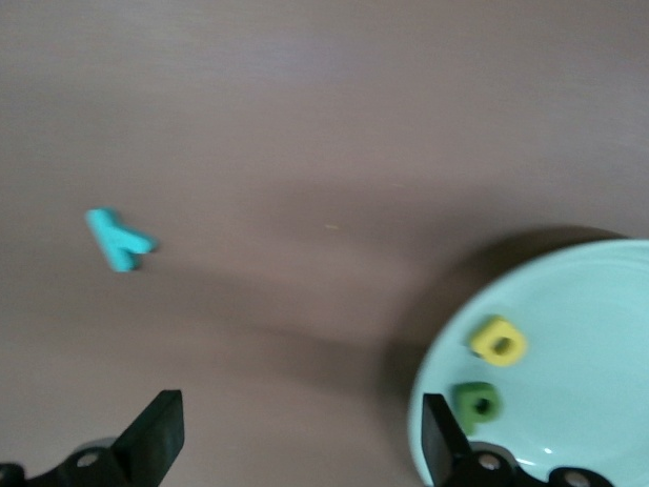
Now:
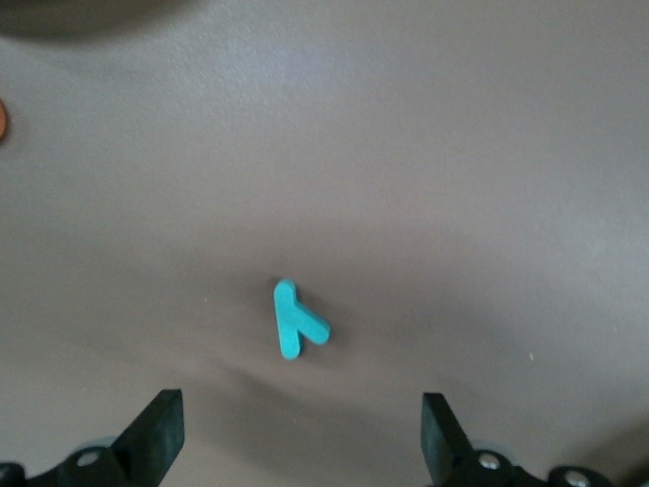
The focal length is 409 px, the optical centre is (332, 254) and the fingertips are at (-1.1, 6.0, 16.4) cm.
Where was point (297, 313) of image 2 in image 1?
[114, 233]
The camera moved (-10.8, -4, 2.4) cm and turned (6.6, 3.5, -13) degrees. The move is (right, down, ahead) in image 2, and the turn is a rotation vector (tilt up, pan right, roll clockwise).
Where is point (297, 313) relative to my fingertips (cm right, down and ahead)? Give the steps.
Match in image 1: (114, 233)
Lens distortion: small
Corrected for the turn = (114, 233) rotated by (-6.6, -3.5, 13) degrees = (88, 227)
Parallax in x = 88 - 297 = -209 px
Pixels from centre = 88 - 332 = -244 px
Depth = (focal length * move right - pixels from centre * move ahead) / parallax = (409 * (-10.8) - (-244) * 2.4) / (-209) = (-4417.2 - (-585.6)) / (-209) = -3831.6 / (-209) = 18.3 cm
Right of the camera = (x - centre x) * depth / focal length = (297 - 332) * 18.3 / 409 = -1.6 cm
Down from the camera = (y - centre y) * depth / focal length = (313 - 254) * 18.3 / 409 = 2.6 cm
From the fingertips = (right, down, depth) - fingertips = (-1.6, 2.6, 18.3) - (-1.1, 6.0, 16.4) = (-0.5, -3.4, 1.9) cm
Between the fingers? no
